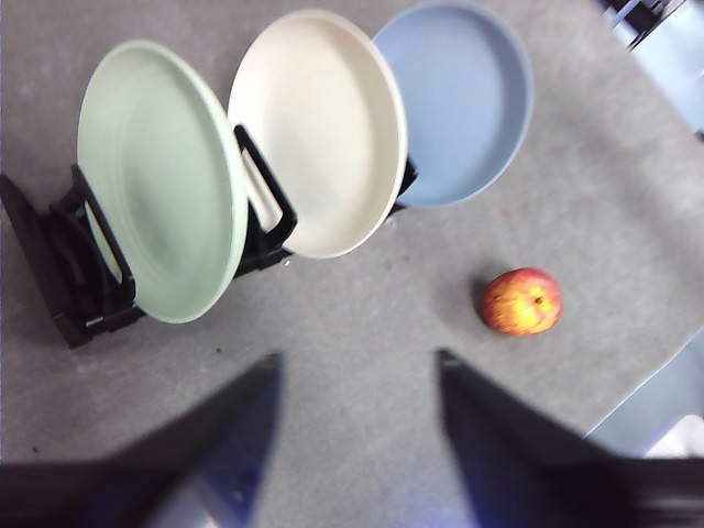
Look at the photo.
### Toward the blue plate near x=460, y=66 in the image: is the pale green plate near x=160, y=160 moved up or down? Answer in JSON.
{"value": "up"}

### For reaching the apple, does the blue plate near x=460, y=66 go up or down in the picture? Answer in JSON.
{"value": "down"}

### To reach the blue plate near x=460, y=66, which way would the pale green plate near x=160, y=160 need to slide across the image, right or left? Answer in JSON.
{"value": "right"}

